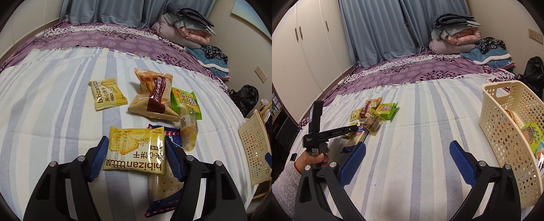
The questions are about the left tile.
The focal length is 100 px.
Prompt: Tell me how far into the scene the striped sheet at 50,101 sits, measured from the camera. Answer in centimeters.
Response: 13.5 cm

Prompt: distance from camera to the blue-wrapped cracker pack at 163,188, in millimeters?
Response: 90 mm

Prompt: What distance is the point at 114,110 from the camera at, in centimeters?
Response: 15.9 cm

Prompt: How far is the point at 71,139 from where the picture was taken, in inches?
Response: 4.4 in

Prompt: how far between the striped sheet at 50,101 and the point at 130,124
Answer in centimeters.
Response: 14.1 cm

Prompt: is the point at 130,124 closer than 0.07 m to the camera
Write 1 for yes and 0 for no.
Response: 0

